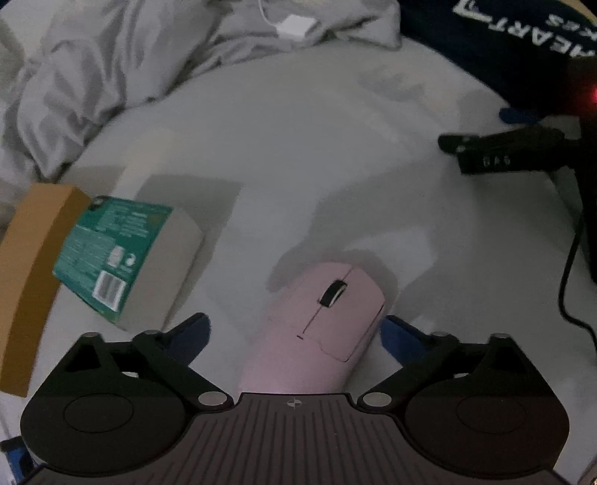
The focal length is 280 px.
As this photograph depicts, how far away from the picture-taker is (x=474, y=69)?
0.818 feet

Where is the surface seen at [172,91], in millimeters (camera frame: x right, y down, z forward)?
(-210, -275, 388)

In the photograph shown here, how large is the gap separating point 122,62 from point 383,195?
1.732 ft

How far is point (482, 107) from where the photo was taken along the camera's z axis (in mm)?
225

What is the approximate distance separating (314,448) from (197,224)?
0.220 meters

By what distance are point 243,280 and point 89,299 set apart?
0.123m

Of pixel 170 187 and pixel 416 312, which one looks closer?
pixel 416 312

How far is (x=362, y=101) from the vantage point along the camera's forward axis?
261 mm

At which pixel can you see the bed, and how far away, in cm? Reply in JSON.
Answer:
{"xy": [298, 130], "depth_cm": 26.0}

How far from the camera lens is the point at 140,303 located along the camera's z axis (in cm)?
17.5

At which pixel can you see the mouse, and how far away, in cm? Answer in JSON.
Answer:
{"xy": [317, 328], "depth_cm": 13.6}

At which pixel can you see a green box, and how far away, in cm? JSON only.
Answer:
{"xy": [112, 253], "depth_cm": 17.9}

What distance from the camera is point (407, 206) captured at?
19.4cm

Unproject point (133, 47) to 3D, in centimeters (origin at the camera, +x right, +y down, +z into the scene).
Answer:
(-29.7, -37.4, 34.5)

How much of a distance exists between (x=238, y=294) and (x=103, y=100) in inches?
19.46

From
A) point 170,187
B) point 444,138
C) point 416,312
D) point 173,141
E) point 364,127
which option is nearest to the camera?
point 416,312

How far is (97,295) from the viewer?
167 mm

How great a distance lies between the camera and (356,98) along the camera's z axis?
266 millimetres

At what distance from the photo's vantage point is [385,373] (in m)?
0.148

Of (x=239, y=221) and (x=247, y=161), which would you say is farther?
(x=247, y=161)
